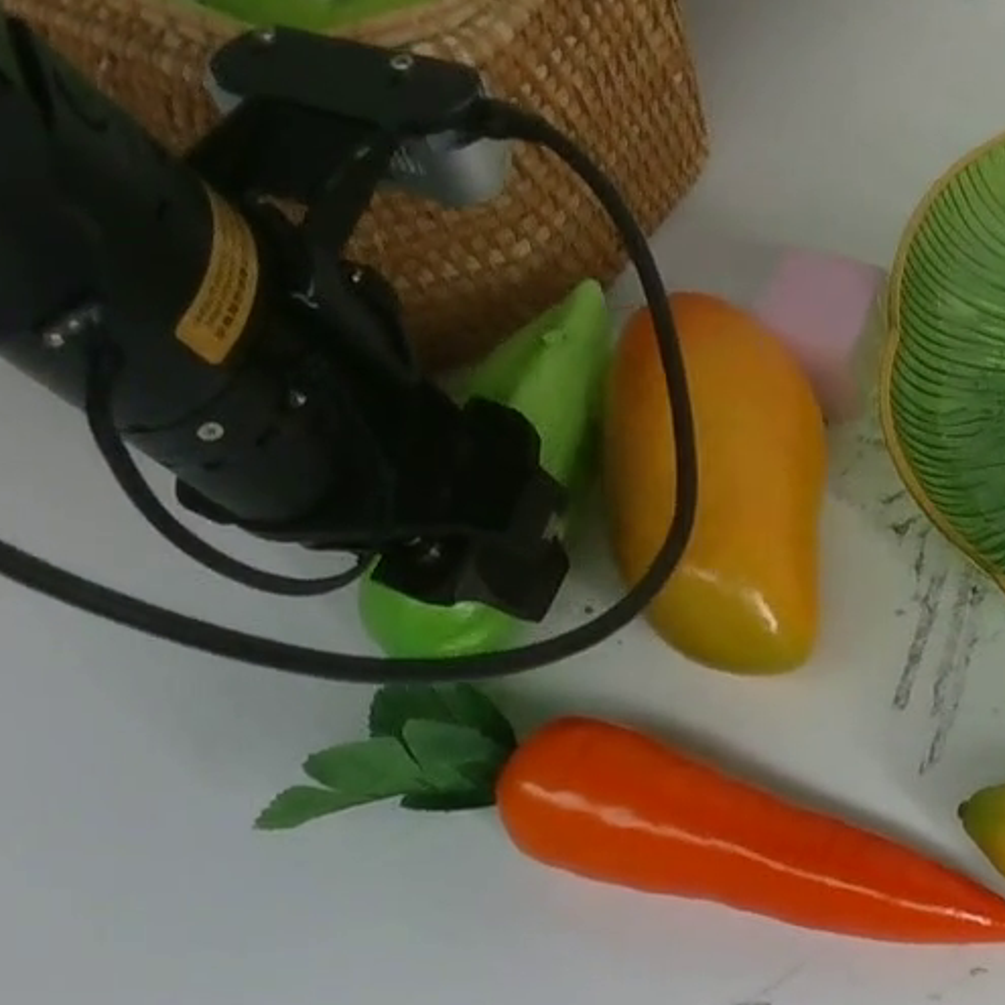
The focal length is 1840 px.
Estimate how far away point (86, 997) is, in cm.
51.8
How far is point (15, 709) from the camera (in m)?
0.571
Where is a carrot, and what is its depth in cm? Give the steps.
Location: (622, 809)
Edge pixels: (641, 889), (667, 744)
Span in pixels = √((667 - 641)² + (889 - 744)²) = 147 px
Actual span ≈ 3.9 cm
Distance from the camera = focal length · actual span / span in pixels = 1840 · 3.9 / 147 = 48.8 cm
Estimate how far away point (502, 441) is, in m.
0.468
